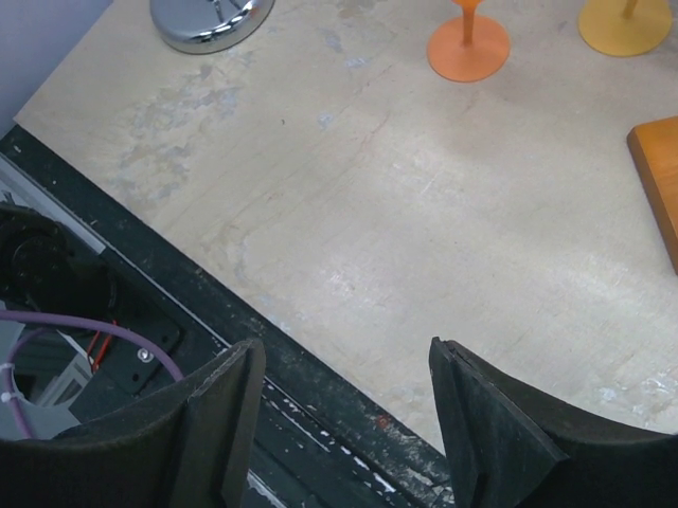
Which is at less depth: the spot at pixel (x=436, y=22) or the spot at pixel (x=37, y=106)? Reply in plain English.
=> The spot at pixel (x=436, y=22) is closer to the camera.
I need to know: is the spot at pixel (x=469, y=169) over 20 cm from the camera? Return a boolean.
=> true
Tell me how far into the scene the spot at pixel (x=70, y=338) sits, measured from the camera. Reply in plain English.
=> About 42.6 cm.
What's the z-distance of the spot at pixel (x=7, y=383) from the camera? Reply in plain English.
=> About 42.5 cm from the camera.
